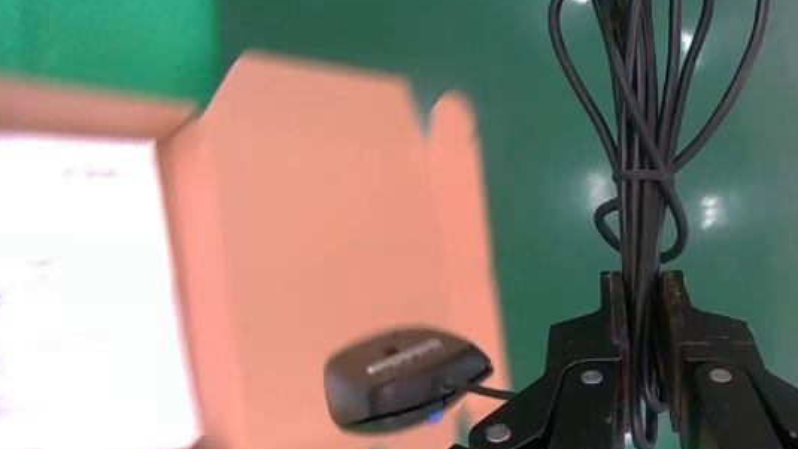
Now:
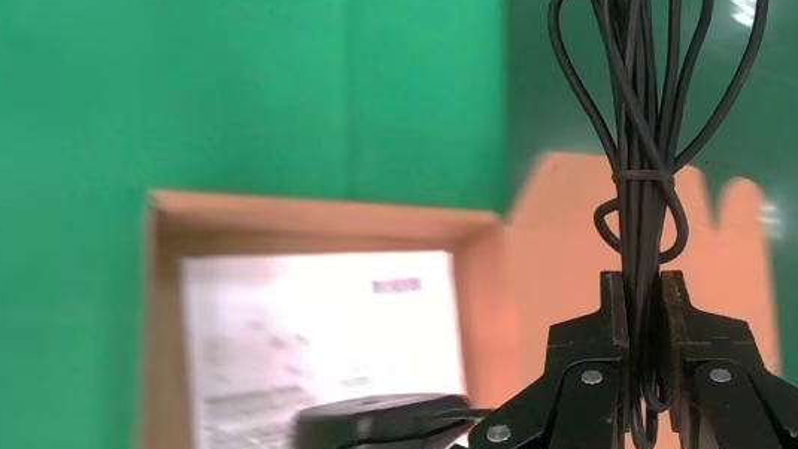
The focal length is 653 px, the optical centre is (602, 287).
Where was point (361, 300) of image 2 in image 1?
[45, 187]
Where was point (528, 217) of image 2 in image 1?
[226, 113]
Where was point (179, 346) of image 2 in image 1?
out of view
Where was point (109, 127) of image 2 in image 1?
out of view
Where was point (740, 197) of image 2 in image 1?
[460, 116]
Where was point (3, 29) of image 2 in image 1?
out of view
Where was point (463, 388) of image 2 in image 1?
[168, 277]
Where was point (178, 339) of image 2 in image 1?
out of view
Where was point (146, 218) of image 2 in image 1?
out of view
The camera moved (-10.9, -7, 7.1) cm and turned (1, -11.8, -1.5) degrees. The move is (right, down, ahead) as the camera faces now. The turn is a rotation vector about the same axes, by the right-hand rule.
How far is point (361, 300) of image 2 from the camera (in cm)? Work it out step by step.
Match in image 1: (45, 187)
Lens distortion: too large to triangulate
Depth by eye ≈ 38.8 cm
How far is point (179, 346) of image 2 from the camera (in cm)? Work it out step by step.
Match in image 1: out of view, so can't triangulate
Depth by eye ≈ 32.7 cm
